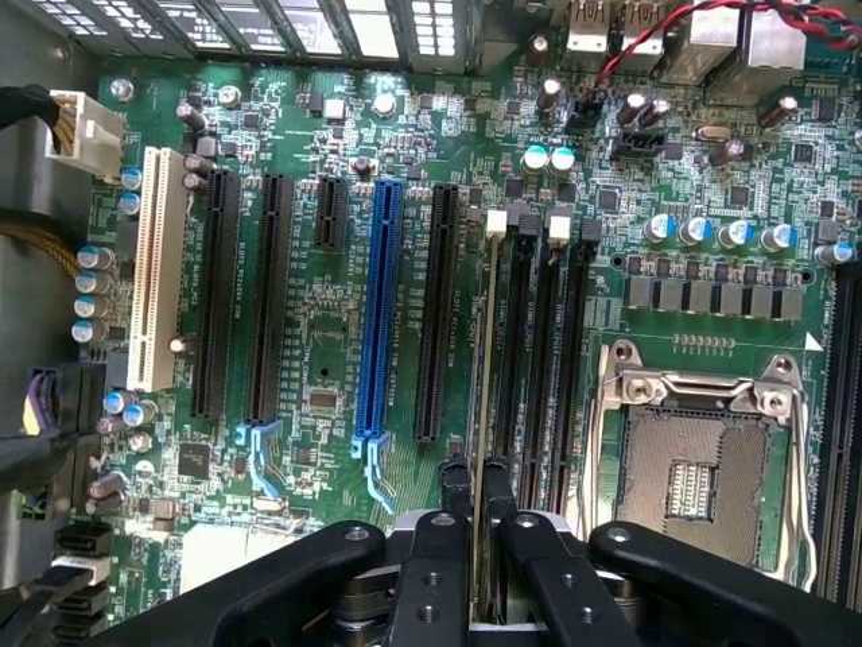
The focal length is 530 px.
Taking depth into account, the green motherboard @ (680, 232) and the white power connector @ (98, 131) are 20.6 cm apart.
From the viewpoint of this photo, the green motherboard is 18.6 cm away.
